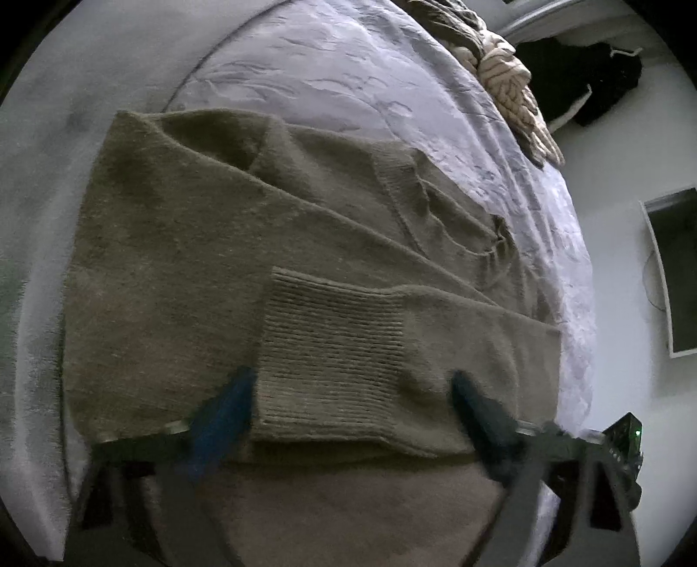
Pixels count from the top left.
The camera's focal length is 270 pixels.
**Question:** Give me the range from the camera to the spot at pixel 566,249. Report lengths in centimetres. Say it as you would aloud.
**Answer:** thirty-seven centimetres

**Question:** What distance is the spot at pixel 333,284 from the camera at, in centimetres? Say it as you would aloud.
**Answer:** fourteen centimetres

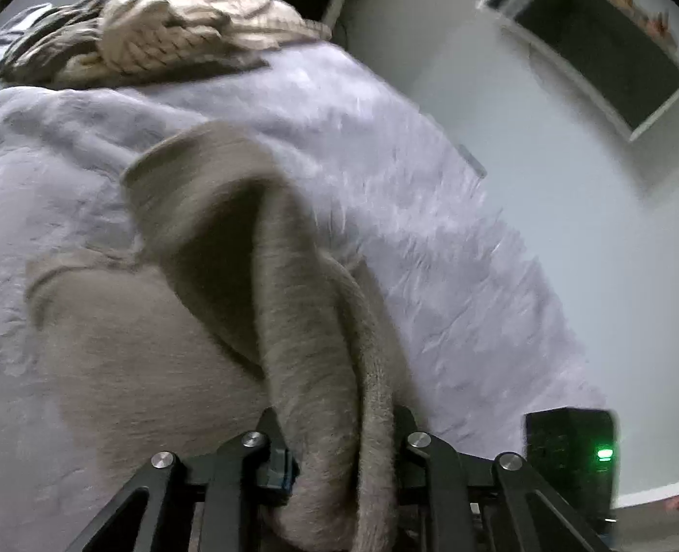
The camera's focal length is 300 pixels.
**Question:** Give me the range from the camera to the spot at pixel 291,91. Report lengths in centimetres. Say it as you would aloud.
**Answer:** thirty-five centimetres

**Question:** What distance is the spot at pixel 425,276 from the camera at, in centimetres? Say it as you would aloud.
**Answer:** twenty-nine centimetres

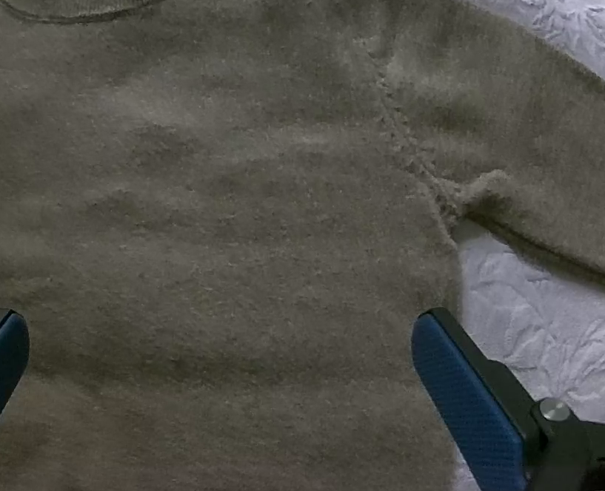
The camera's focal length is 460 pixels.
**Question:** Give me the range from the camera to the spot at pixel 164,162. Report lengths in centimetres. Say it as you would aloud.
**Answer:** twenty-three centimetres

**Question:** What distance is the spot at pixel 49,341 from the camera at, in centimetres? Say it as you would aloud.
**Answer:** twenty-one centimetres

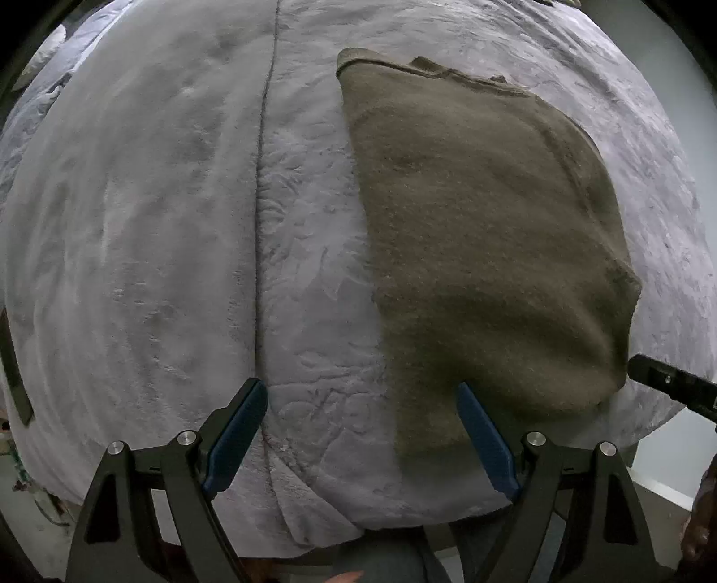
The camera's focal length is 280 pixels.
**Question:** Give me the range from the camera to the spot at pixel 433,101. Report lengths in centimetres. Say it as you would aloud.
**Answer:** fifteen centimetres

**Question:** What distance is the spot at pixel 349,473 from the camera at, in centimetres? Say it as you would aloud.
**Answer:** seventeen centimetres

